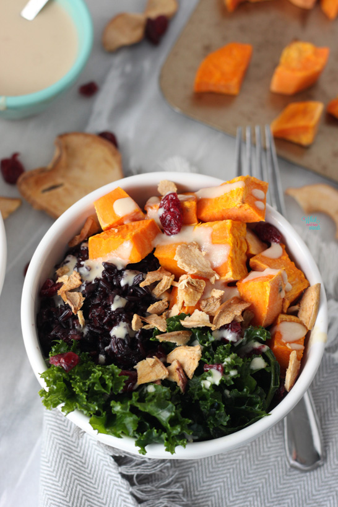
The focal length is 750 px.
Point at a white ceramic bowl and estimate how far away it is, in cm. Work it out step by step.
Position in the image: (142, 194)
Opposite edges: (46, 236), (306, 390)
Apparent size = sqrt((306 - 46)^2 + (390 - 236)^2) = 302 px
Real size ≈ 13.4 cm
Distance from the camera = focal length * real size / apparent size = 750 * 13.4 / 302 = 33.3 cm
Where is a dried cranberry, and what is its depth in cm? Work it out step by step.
Position in the image: (171, 213)
Opposite edges: (170, 192), (171, 235)
Apparent size = sqrt((171 - 170)^2 + (235 - 192)^2) = 43 px
Real size ≈ 1.9 cm
Distance from the camera = focal length * real size / apparent size = 750 * 1.9 / 43 = 33.1 cm
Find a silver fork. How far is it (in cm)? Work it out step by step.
Position in the image: (305, 410)
Opposite edges: (255, 127), (310, 469)
Apparent size = sqrt((310 - 255)^2 + (469 - 127)^2) = 346 px
Real size ≈ 17.5 cm
Distance from the camera = focal length * real size / apparent size = 750 * 17.5 / 346 = 37.9 cm
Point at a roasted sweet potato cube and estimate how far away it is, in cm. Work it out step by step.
Position in the image: (215, 247)
Opposite edges: (154, 254), (246, 246)
Apparent size = sqrt((246 - 154)^2 + (254 - 246)^2) = 92 px
Real size ≈ 4.0 cm
Distance from the camera = focal length * real size / apparent size = 750 * 4.0 / 92 = 32.6 cm
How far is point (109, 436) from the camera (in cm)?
30.5
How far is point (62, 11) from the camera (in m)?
0.424
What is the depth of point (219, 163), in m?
0.439
